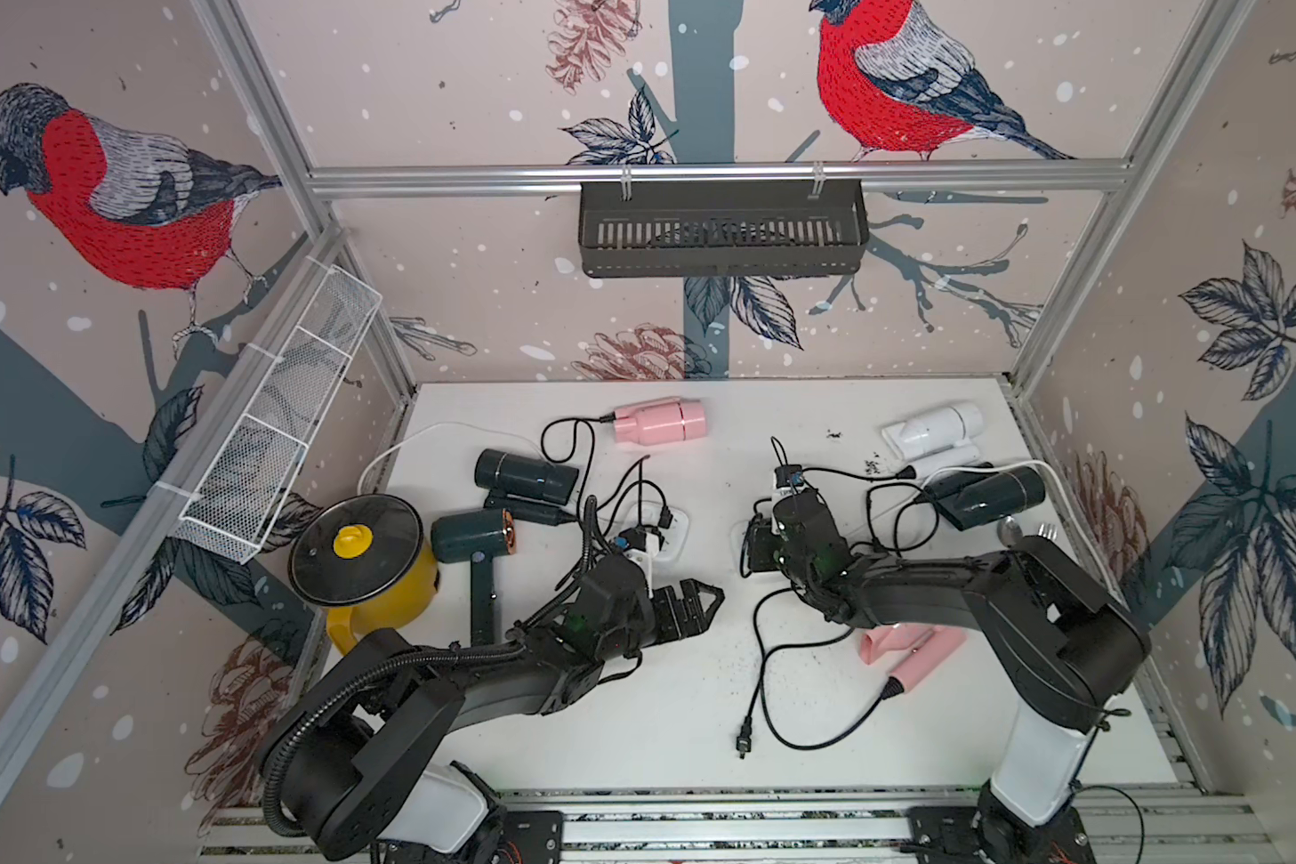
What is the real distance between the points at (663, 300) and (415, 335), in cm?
46.4
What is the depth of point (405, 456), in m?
1.137
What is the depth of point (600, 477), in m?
1.099
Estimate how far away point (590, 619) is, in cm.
69.1
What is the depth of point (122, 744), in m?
0.653
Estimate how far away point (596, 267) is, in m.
0.926
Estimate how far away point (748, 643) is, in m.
0.905
